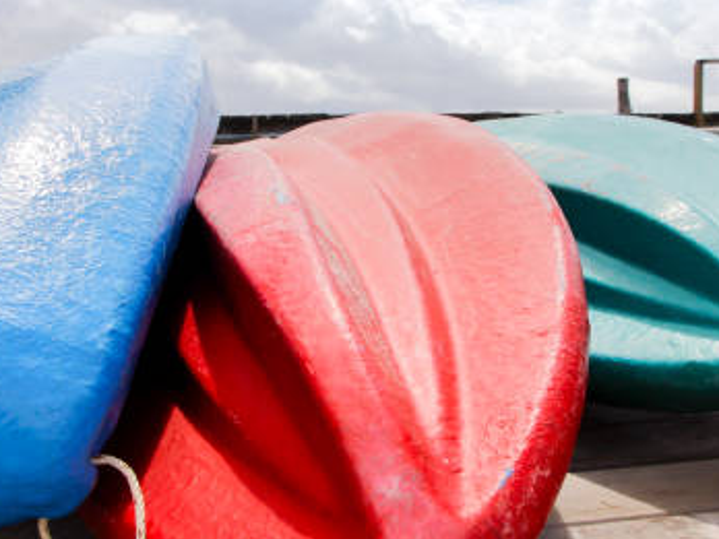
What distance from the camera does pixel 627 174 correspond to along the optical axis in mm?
2334

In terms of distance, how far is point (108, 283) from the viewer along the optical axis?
1.25m

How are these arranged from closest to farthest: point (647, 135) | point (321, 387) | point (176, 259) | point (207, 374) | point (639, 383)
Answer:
point (321, 387)
point (207, 374)
point (176, 259)
point (639, 383)
point (647, 135)

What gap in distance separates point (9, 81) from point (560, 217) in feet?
3.75

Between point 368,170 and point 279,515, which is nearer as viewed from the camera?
point 279,515

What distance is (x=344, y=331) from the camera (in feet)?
4.03

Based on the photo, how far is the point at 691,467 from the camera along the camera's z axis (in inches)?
79.7

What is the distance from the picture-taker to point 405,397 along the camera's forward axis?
120 centimetres

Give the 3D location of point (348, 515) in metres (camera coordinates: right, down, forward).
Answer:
(-0.01, 0.32, 1.13)

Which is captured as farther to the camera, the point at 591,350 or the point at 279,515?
the point at 591,350

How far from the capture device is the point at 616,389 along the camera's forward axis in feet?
6.77

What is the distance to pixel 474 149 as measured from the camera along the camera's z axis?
6.18 ft

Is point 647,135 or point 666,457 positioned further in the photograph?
point 647,135

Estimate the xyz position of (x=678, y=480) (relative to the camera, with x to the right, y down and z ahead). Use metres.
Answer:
(0.72, 0.48, 1.96)

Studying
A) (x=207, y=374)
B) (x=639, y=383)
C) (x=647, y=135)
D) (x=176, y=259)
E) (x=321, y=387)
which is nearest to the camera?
(x=321, y=387)

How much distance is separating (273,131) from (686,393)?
701cm

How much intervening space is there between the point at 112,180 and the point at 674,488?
137cm

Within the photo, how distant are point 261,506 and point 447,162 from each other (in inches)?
36.4

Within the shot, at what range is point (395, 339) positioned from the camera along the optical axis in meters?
1.31

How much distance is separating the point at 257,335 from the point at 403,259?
1.06ft

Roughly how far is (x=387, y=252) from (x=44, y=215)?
57cm

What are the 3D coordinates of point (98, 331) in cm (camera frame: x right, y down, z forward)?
(-36, 9, 120)

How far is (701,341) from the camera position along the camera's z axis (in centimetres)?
199
